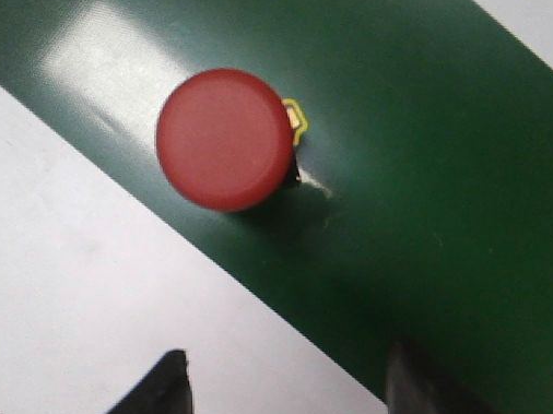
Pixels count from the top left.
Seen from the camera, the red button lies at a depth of 15.0 cm.
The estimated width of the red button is 3.8 cm.
